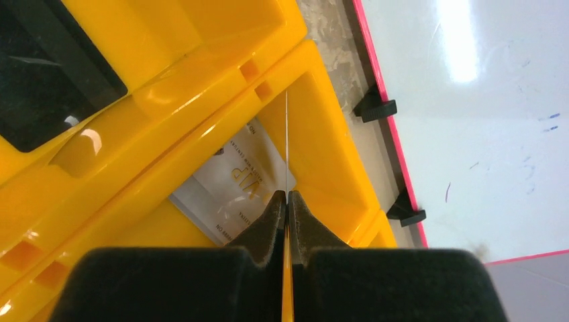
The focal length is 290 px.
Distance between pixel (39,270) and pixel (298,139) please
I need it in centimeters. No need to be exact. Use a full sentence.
The actual distance between pixel (39,270) and pixel (298,139) is close to 13 cm.
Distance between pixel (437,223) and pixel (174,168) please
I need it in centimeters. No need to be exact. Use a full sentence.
The actual distance between pixel (437,223) and pixel (174,168) is close to 34 cm.
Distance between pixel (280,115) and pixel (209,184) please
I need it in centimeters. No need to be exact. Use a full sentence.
The actual distance between pixel (280,115) and pixel (209,184) is close to 6 cm.
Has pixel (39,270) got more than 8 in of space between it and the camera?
no
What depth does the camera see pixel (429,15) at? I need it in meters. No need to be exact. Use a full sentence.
The distance from the camera to pixel (429,15) is 0.22 m.
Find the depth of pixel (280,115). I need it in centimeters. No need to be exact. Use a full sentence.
In this image, the depth of pixel (280,115) is roughly 17 cm.
